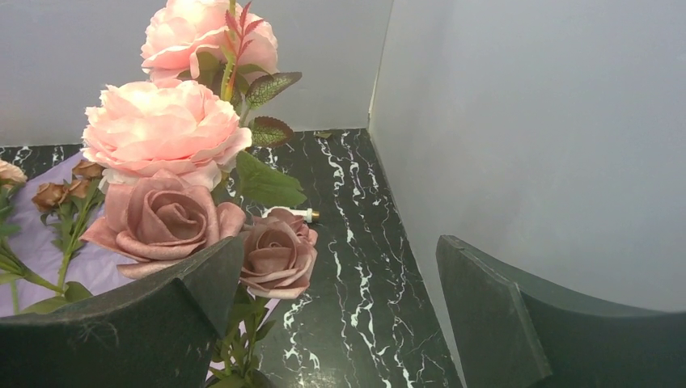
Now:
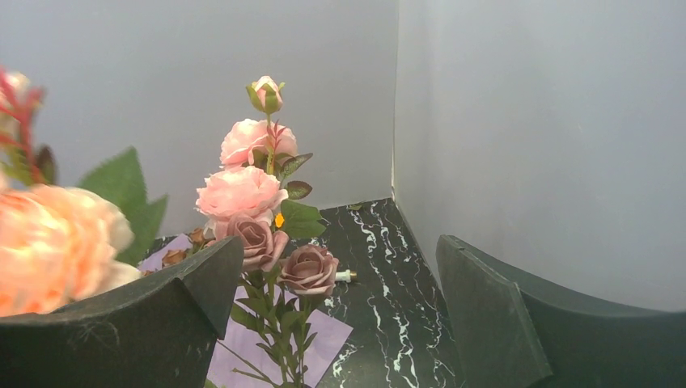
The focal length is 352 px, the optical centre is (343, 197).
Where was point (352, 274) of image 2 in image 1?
[314, 214]
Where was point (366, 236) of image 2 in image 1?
[334, 170]
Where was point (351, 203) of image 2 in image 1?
[320, 129]
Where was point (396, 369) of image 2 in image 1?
[353, 324]
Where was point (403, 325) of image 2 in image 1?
[365, 276]
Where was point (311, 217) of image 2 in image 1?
[286, 183]
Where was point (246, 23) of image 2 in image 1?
out of view
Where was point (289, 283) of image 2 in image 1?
[242, 282]
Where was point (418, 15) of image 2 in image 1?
out of view
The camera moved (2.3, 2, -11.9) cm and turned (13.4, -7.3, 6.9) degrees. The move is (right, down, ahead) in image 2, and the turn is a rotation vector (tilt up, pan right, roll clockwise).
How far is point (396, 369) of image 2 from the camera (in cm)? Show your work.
Match in image 1: (353, 324)
Lens distortion: small
Without the rotation = (353, 324) rotated by (-13.4, 7.3, -6.9) degrees = (425, 425)
Shift in y = 425 - 369 = 56 px
Pixels from centre = 425 - 197 = 228 px
Depth = (focal length · move down - pixels from centre · move ahead) / shift = (352 · 2 - 228 · (-11.9)) / 56 = (704 - (-2713.2)) / 56 = 3417.2 / 56 = 61.0 cm
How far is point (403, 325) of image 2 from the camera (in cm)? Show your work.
Match in image 1: (365, 276)
Lens distortion: small
Without the rotation = (365, 276) rotated by (-13.4, 7.3, -6.9) degrees = (430, 365)
Shift in y = 365 - 325 = 40 px
Pixels from centre = 365 - 197 = 168 px
Depth = (focal length · move down - pixels from centre · move ahead) / shift = (352 · 2 - 168 · (-11.9)) / 40 = (704 - (-1999.2)) / 40 = 2703.2 / 40 = 67.6 cm
